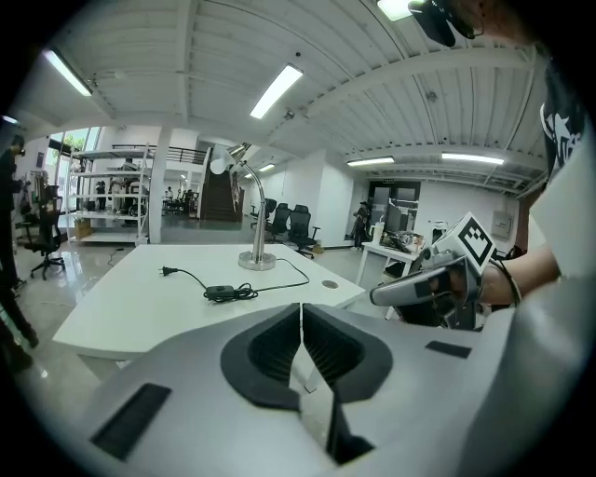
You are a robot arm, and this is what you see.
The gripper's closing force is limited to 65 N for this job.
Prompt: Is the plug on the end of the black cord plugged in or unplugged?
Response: unplugged

Prompt: I'd like to know the distance between the silver desk lamp at (x=261, y=224) and the inline switch at (x=222, y=293).
Response: 0.31 metres

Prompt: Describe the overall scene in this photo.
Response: A wide fisheye view shows a bright indoor workspace with a white table holding a silver lamp and its black cord. A gripper fills the foreground, and a person's arm with another handheld device is on the right. Office chairs, shelves and more people are visible in the background under long ceiling lights.

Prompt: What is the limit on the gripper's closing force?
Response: The gripper's closing force is limited to 65 N.

Prompt: Let me know the depth of the silver desk lamp at (x=261, y=224).
Response: 0.53 metres

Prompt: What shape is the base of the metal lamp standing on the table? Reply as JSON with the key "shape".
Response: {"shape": "round"}

Prompt: In terms of distance from the camera, by what margin does the point at (x=220, y=223) exceed the point at (x=320, y=222)?
Response: 0.85 metres

